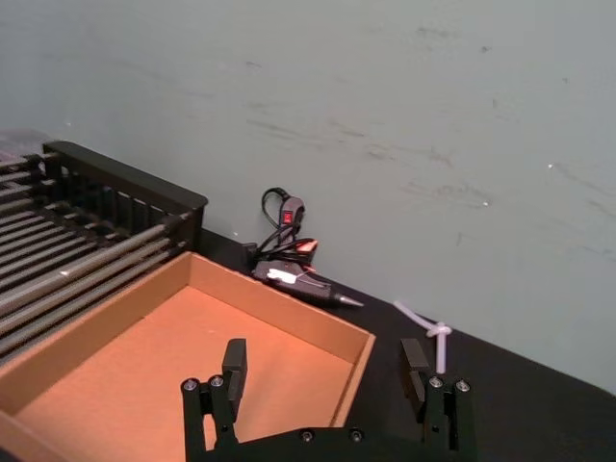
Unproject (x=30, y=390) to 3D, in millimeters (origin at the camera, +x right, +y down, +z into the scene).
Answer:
(-187, 102, 250)

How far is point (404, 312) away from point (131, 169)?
34.6 cm

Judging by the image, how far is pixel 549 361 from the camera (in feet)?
1.334

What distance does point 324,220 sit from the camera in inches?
17.37

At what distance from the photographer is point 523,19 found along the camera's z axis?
12.07 inches

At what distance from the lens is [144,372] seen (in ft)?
0.970

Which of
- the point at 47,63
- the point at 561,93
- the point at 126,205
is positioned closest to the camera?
the point at 561,93

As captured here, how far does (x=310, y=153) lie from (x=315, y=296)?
0.515 feet

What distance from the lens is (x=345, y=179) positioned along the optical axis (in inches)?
16.29

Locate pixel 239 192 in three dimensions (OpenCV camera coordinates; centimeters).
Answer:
(-8.9, -5.5, 47.4)

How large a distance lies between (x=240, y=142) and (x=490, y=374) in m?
0.371

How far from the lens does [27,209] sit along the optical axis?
0.431 m

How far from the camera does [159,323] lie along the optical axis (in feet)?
1.123

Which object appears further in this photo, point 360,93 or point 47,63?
point 47,63

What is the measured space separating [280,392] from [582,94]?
348 millimetres

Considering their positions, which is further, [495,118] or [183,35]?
[183,35]

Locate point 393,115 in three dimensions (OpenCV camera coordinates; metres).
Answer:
(0.081, -0.119, 0.371)

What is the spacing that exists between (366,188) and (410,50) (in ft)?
0.452

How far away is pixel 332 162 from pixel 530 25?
20.9 centimetres

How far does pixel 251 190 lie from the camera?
465mm

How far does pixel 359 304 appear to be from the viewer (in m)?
0.417

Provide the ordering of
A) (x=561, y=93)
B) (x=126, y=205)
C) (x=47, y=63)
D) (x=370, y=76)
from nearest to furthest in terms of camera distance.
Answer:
(x=561, y=93), (x=370, y=76), (x=126, y=205), (x=47, y=63)

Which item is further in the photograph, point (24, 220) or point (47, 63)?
point (47, 63)
